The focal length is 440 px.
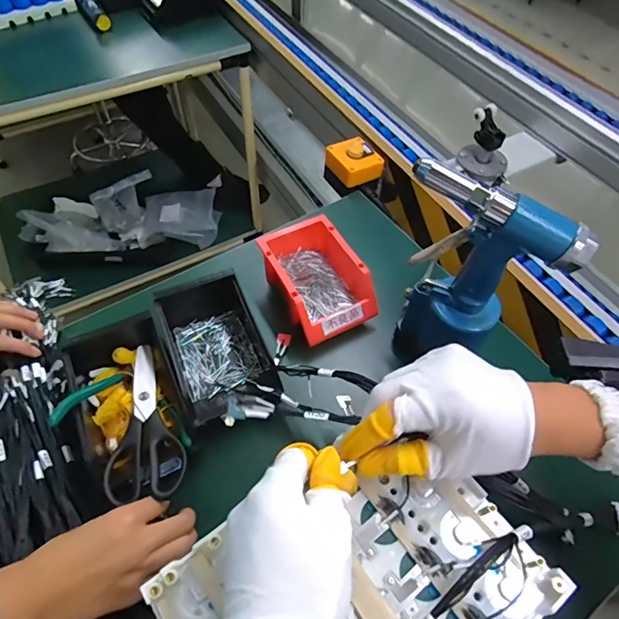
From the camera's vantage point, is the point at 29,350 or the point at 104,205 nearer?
the point at 29,350

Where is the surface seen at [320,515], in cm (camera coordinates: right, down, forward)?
(0.7, 12.2, 25.8)

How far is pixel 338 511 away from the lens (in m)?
0.264

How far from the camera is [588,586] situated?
0.426m

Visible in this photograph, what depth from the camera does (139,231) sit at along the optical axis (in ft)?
5.200

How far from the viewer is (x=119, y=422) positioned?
497 millimetres

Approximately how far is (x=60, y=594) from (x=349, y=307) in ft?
1.326

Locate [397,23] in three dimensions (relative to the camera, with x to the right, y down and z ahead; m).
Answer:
(0.284, -0.924, 1.414)

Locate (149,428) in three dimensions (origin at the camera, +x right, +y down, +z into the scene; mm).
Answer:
(-171, 127, 465)

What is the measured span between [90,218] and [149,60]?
2.263 feet

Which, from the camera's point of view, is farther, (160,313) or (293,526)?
(160,313)

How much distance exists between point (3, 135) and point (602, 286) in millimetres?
2528

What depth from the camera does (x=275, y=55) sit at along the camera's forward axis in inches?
41.15

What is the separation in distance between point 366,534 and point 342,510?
74 mm

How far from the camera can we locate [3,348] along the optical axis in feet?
1.665

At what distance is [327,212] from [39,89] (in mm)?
866

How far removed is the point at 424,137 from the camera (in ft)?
5.198

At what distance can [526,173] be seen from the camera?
3.876 feet

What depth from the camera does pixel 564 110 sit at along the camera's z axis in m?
1.007

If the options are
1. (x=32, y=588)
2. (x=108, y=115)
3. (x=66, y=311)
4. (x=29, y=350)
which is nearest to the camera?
(x=32, y=588)

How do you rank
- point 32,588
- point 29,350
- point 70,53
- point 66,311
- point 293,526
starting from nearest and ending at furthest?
point 293,526, point 32,588, point 29,350, point 70,53, point 66,311

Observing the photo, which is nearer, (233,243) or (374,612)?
(374,612)

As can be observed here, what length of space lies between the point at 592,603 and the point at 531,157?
1.015 meters
